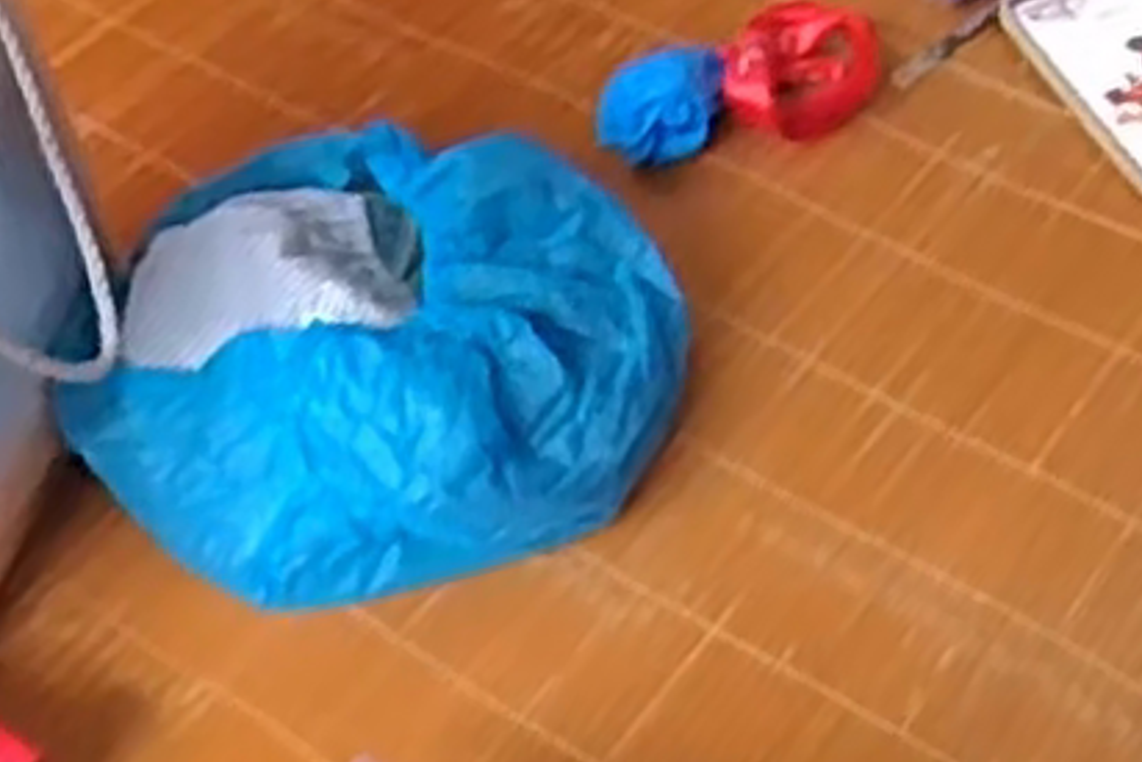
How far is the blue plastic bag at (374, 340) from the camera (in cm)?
67.4
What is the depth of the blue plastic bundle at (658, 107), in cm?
79.4
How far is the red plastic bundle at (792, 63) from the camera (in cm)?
82.2
